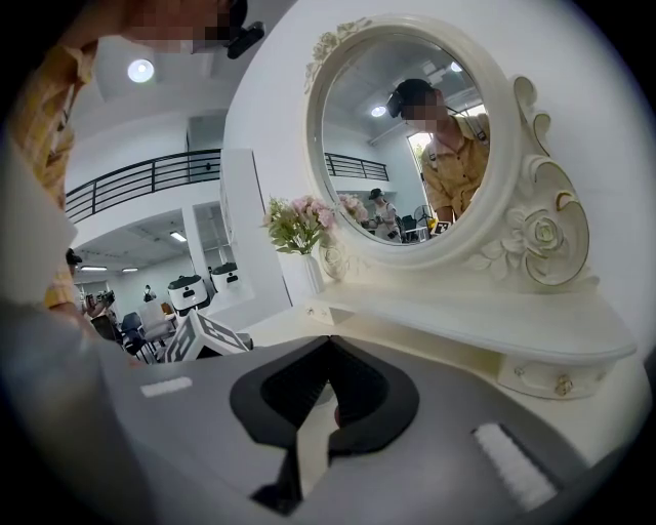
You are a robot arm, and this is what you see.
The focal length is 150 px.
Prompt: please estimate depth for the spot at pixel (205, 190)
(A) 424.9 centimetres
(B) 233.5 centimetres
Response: B

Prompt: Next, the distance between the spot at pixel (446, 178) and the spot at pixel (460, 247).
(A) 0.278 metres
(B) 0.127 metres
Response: B

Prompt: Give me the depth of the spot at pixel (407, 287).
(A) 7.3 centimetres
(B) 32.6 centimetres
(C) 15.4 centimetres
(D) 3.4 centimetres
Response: B

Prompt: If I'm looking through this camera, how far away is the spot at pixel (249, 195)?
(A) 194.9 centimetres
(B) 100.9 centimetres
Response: B

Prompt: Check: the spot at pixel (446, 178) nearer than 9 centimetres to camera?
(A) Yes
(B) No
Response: B

